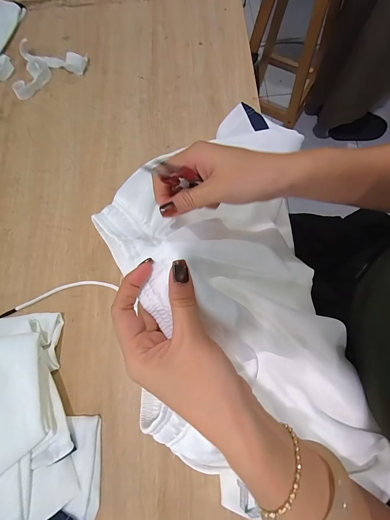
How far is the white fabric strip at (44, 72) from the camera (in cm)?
47.9
